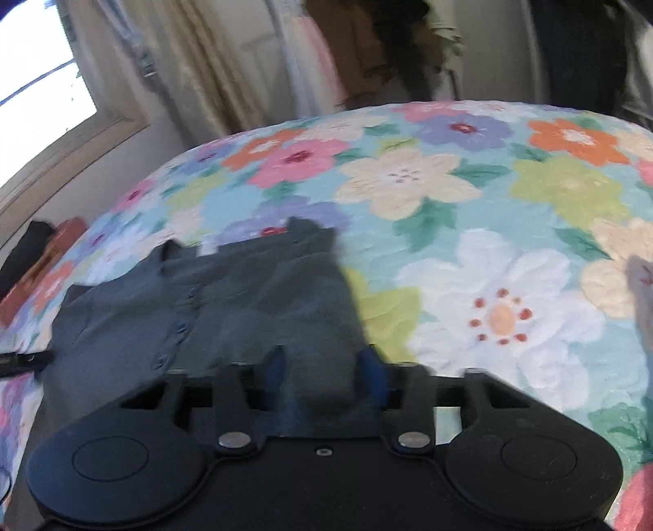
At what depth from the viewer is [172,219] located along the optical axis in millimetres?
468

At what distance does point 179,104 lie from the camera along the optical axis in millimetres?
1019

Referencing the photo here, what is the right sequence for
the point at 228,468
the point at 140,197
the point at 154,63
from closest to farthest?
the point at 228,468 → the point at 140,197 → the point at 154,63

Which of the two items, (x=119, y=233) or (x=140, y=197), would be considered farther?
(x=140, y=197)

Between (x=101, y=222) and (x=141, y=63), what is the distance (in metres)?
0.83

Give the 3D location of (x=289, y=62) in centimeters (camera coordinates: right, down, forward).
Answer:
(-10.3, -69.4, 76.6)

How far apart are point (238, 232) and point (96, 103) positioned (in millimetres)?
1336

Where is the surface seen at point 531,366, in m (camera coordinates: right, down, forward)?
(0.121, 0.047, 0.141)

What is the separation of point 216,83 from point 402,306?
1.33 metres

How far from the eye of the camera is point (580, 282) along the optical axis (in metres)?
0.16

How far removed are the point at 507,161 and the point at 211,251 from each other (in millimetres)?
362

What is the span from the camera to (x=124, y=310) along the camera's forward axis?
0.940 ft

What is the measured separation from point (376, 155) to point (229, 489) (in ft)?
1.34

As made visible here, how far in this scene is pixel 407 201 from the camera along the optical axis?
0.29 meters

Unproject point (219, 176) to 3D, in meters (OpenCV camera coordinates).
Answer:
(-0.195, -0.206, 0.535)

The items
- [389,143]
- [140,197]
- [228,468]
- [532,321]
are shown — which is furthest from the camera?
[140,197]

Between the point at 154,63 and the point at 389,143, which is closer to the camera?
the point at 389,143

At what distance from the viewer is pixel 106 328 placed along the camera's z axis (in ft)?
0.93

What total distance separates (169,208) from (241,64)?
1.12 metres

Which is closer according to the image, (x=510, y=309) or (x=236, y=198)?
(x=510, y=309)

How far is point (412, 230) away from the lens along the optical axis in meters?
0.25

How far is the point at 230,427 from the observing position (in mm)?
60

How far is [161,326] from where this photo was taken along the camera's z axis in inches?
9.95
